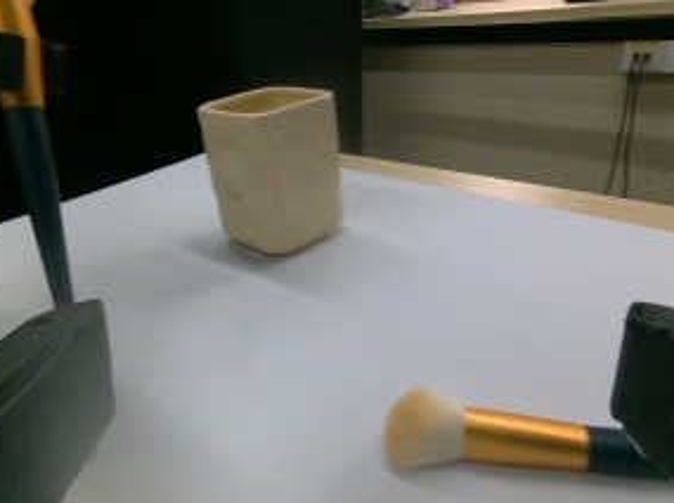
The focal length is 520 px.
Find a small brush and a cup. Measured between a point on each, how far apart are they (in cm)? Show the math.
Small brush: pixel (509, 435), depth ≈ 20.0 cm
Cup: pixel (273, 166), depth ≈ 34.9 cm
Offset across the image ≈ 17.3 cm
Depth offset = 34.9 - 20.0 = 14.9 cm
Total distance = sqrt(offset across the image^2 + depth offset^2) = sqrt(17.3^2 + 14.9^2) = 22.8 cm
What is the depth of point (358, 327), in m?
0.30
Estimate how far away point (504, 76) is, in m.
1.41
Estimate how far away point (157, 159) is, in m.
0.96
